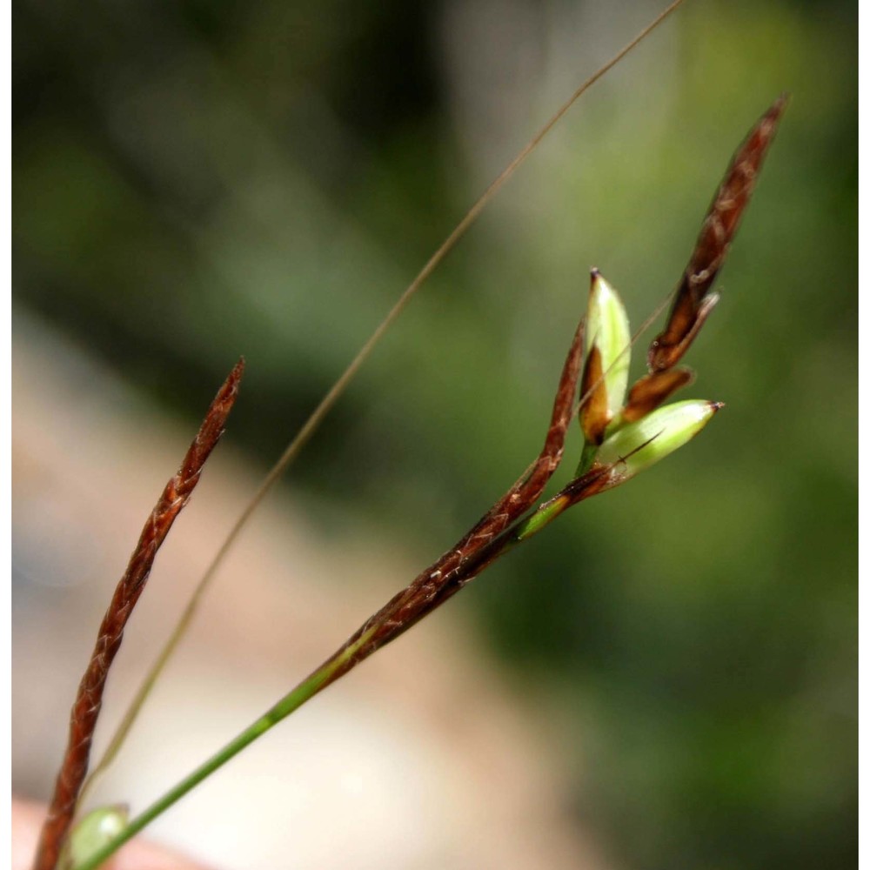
distance from the surface at x=599, y=400 to the brown dried plant part at x=474, y=540 (inches) = 0.3
lens-to-brown dried plant part at x=474, y=540 distance (inches) = 1.9
3D distance between the surface at x=712, y=256 and the surface at x=666, y=422 (inches) = 0.3
the surface at x=666, y=364 depth estimate (inches) = 1.8
the surface at x=712, y=256 z-depth (inches) = 1.8
